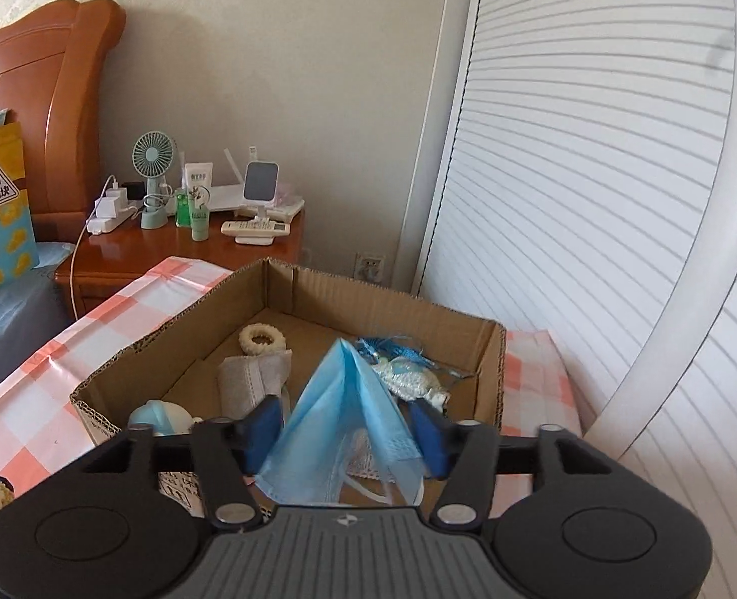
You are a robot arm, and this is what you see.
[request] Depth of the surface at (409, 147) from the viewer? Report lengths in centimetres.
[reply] 91.9 centimetres
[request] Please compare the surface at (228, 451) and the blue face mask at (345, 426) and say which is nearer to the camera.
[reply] The surface at (228, 451)
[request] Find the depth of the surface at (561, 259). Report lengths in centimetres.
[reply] 45.8 centimetres
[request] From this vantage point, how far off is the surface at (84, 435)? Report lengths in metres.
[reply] 0.233 metres
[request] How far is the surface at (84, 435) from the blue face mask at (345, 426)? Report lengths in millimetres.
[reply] 264 millimetres
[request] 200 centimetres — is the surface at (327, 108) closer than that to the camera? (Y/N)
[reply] Y
